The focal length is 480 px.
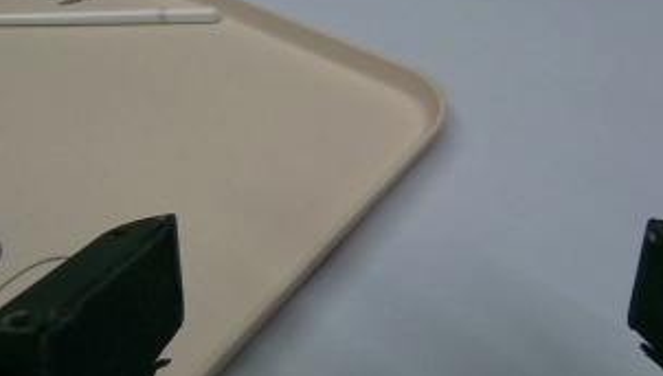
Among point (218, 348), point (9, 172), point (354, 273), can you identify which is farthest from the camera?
point (9, 172)

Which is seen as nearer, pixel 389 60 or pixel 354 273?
pixel 354 273

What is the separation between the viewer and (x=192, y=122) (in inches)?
8.98

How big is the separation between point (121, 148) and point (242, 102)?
59 millimetres

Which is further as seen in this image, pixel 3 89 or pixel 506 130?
pixel 3 89

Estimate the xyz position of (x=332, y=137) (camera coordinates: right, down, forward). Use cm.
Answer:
(0.1, -2.3, 21.8)

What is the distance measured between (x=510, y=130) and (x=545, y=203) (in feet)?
0.148

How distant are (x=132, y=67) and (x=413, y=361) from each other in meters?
0.207

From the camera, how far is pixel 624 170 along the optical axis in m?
0.206

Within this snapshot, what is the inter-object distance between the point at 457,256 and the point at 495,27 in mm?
171

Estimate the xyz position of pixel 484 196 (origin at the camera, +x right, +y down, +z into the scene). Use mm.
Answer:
(65, 4, 198)

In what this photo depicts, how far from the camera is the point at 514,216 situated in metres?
0.191

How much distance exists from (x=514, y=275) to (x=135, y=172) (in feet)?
0.524

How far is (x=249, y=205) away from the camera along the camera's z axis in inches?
7.61

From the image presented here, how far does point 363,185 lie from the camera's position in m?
0.198

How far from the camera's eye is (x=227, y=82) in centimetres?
24.8

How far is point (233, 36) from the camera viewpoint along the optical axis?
0.277 m

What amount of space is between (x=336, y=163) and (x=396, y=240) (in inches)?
1.75

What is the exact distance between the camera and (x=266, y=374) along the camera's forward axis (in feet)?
0.498

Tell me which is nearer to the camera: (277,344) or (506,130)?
(277,344)

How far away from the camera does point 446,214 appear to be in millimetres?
192

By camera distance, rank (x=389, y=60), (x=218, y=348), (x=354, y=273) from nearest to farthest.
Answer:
(x=218, y=348)
(x=354, y=273)
(x=389, y=60)

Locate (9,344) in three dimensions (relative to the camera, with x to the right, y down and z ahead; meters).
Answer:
(-0.039, 0.019, 0.059)
